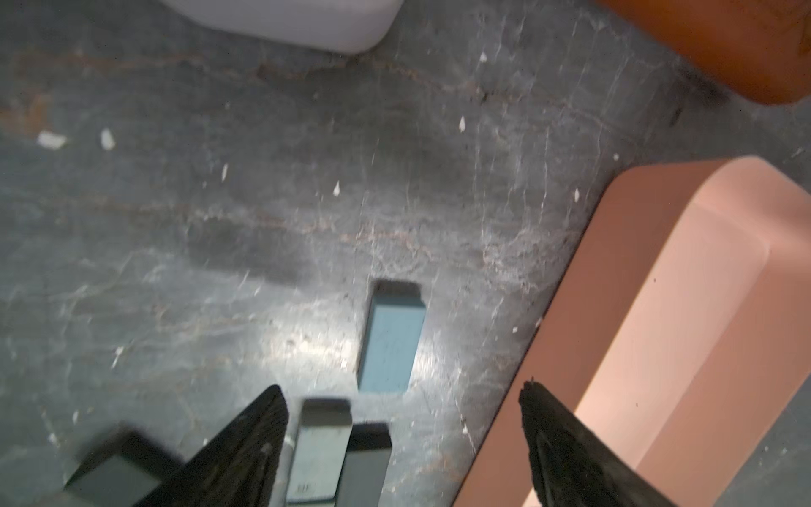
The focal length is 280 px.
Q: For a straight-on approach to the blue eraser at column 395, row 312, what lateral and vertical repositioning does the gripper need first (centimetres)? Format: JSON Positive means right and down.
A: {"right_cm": -0.4, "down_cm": -0.6}
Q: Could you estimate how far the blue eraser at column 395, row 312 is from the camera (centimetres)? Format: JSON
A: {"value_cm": 12.4}
